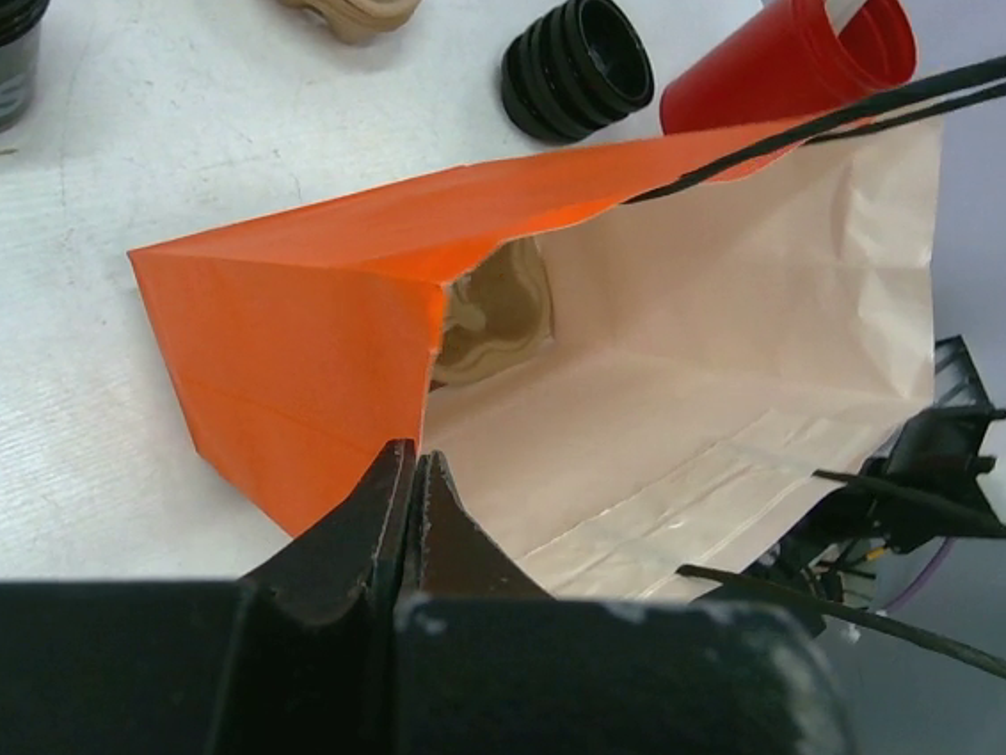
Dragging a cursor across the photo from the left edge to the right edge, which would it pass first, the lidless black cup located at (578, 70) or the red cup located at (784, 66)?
The lidless black cup

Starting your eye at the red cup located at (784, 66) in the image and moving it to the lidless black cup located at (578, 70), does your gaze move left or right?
Left

